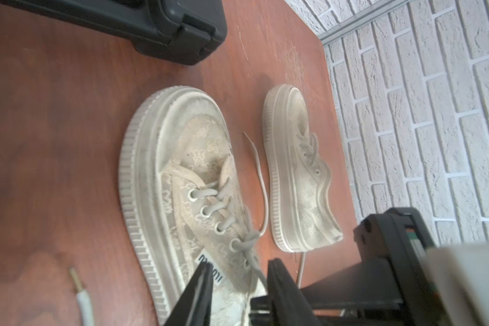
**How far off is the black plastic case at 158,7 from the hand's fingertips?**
0.172 m

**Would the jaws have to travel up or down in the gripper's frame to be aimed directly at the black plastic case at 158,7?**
Up

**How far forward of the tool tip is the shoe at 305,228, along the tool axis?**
0.135 m

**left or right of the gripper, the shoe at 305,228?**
Right

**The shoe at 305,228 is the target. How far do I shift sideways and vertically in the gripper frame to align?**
Right by 0.084 m; down by 0.118 m

